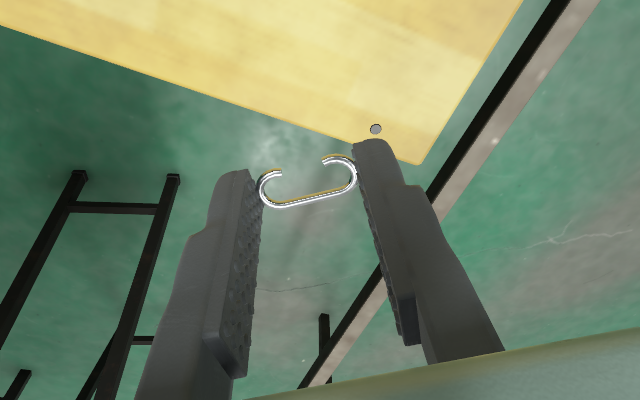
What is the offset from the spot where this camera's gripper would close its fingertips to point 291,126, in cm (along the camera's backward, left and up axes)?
(-60.5, 5.0, 12.6)

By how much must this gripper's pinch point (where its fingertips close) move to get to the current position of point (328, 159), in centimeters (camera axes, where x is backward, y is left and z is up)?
(1.7, -0.8, -0.4)

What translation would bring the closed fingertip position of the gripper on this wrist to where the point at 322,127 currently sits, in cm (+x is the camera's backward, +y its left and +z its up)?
(-12.0, -0.7, 3.2)

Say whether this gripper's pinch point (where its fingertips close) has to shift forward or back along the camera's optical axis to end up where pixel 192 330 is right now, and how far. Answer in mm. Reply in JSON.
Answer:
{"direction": "back", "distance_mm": 63}

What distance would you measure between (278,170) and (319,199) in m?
0.017

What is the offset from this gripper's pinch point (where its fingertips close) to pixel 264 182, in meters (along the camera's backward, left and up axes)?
(0.014, 0.012, -0.011)

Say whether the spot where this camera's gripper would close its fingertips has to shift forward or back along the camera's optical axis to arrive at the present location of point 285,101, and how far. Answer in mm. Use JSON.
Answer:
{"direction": "forward", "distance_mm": 108}

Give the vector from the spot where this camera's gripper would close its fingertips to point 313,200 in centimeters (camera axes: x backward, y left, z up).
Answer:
(0.9, -0.3, -1.7)

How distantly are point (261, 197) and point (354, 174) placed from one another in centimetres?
3.1

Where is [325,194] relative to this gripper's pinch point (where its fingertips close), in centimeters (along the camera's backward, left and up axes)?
(1.0, -0.7, -1.5)

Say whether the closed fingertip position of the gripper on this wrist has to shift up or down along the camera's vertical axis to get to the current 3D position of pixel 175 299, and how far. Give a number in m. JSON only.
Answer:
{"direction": "down", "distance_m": 0.037}

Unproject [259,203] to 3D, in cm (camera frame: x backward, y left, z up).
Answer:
(-12.0, 1.9, -0.1)

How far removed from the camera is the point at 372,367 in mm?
1263

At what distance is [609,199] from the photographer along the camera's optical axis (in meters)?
0.891

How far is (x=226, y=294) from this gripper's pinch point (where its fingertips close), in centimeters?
6.8

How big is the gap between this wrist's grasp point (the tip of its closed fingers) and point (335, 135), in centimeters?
12.8

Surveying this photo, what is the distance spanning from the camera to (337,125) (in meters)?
0.253

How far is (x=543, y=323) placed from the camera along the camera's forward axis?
3.835ft

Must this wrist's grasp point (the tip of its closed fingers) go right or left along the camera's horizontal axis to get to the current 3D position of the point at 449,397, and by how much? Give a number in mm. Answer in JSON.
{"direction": "right", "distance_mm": 18}
